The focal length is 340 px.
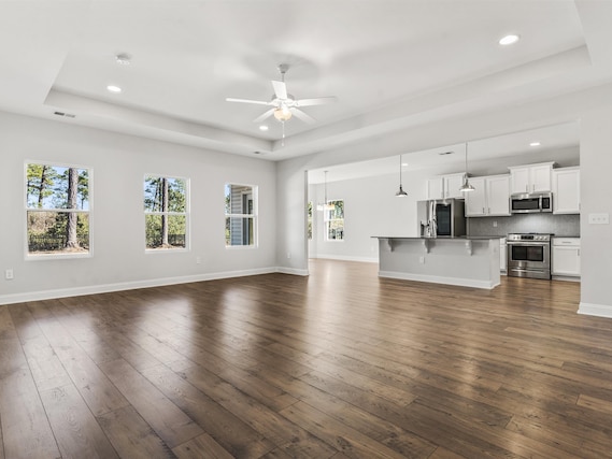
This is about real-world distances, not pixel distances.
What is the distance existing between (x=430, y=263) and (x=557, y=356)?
12.8ft

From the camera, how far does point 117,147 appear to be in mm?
5690

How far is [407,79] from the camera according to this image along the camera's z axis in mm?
4237

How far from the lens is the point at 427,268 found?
670 centimetres

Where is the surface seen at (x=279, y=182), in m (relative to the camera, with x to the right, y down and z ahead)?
(-0.65, -1.13, 8.17)

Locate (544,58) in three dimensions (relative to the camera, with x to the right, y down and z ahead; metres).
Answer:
(2.58, -1.85, 3.76)

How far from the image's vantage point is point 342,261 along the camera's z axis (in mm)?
11132

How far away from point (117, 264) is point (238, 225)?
103 inches

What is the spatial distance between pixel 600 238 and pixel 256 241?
19.5 feet

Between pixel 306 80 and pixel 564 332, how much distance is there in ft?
12.8

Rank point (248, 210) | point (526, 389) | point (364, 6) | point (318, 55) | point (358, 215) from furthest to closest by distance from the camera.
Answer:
point (358, 215), point (248, 210), point (318, 55), point (364, 6), point (526, 389)

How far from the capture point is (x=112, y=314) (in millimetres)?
4092

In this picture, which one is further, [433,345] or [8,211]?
[8,211]

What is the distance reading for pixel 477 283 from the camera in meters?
6.03

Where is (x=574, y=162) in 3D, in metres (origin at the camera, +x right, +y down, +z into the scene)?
(5.63, -1.40, 7.28)

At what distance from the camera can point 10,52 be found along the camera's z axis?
3.12m

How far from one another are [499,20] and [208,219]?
5.59m

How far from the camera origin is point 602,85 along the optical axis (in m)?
3.97

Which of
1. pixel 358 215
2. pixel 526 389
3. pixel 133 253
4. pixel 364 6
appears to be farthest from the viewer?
pixel 358 215

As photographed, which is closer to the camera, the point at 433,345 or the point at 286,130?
the point at 433,345

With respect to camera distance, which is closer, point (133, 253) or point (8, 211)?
point (8, 211)

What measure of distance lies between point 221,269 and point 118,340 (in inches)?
157

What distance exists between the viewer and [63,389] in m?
2.18
